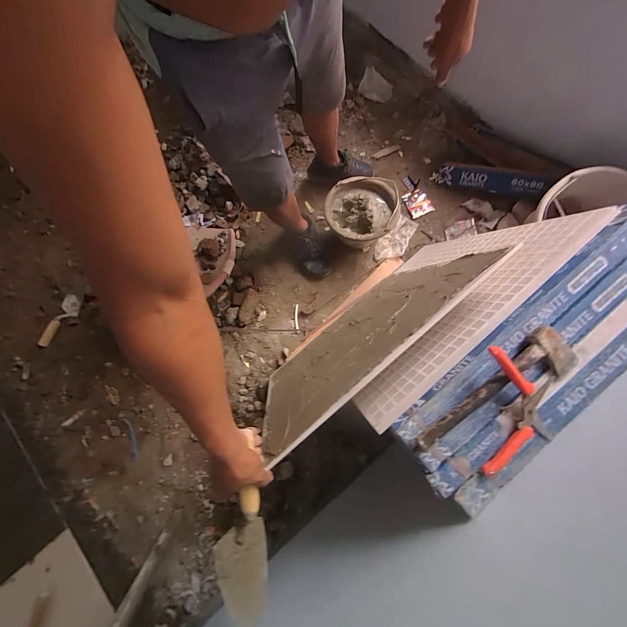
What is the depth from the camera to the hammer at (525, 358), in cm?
43.4
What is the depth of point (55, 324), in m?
1.166
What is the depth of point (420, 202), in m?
1.117
